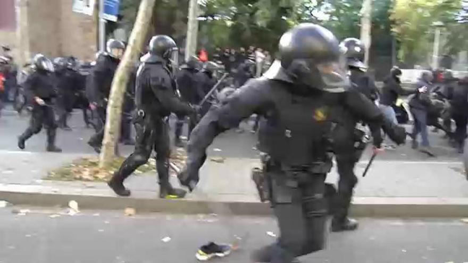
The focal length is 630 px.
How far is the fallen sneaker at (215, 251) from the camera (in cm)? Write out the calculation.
Opposite edges: (195, 254), (231, 246)
Real size across the view ≈ 30.2 cm
Size in pixels = √((231 - 195)² + (254 - 246)²) = 37 px
Distance = focal length · real size / size in pixels = 630 · 30.2 / 37 = 514.2 cm
